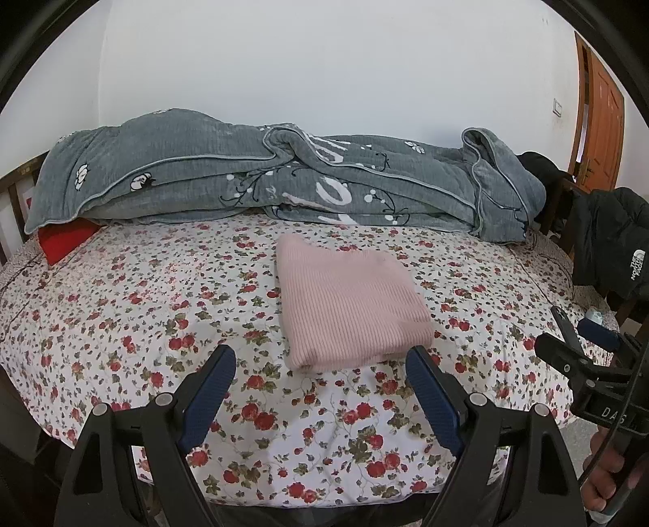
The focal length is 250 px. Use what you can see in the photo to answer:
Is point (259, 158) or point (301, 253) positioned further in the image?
point (259, 158)

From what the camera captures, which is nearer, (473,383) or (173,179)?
(473,383)

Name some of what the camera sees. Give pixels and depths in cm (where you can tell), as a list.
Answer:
- red pillow (65, 239)
- pink ribbed garment (349, 300): 31.7 cm
- flowered bedsheet (142, 308): 34.4 cm
- black jacket (613, 243)
- rolled grey quilt (264, 182): 57.1 cm

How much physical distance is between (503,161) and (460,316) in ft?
1.97

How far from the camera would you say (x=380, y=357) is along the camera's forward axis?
297 millimetres

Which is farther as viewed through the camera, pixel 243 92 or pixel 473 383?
pixel 243 92

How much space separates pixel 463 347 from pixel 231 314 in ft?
1.16

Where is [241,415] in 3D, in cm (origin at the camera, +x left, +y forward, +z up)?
(8.9, 24.5, -15.1)

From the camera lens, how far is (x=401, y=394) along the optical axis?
273 millimetres

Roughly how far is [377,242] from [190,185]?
0.49 m

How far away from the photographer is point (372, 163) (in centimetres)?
63.7

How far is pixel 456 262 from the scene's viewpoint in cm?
53.2

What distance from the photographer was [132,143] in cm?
45.9

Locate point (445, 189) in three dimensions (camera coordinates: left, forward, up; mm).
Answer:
(-354, 607, 261)

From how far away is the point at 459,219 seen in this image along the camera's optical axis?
26.25 inches

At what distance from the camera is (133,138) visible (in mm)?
464

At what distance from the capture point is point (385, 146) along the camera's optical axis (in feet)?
2.49

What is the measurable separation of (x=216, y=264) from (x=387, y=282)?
318 mm
